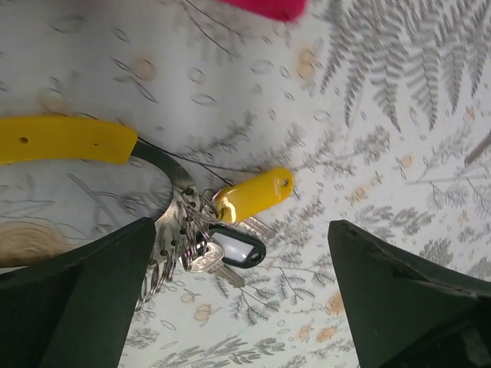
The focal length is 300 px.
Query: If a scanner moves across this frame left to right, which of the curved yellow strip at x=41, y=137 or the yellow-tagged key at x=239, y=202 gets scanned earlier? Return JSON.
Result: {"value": "the curved yellow strip"}
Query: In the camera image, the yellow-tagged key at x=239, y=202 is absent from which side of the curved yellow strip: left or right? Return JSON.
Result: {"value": "left"}
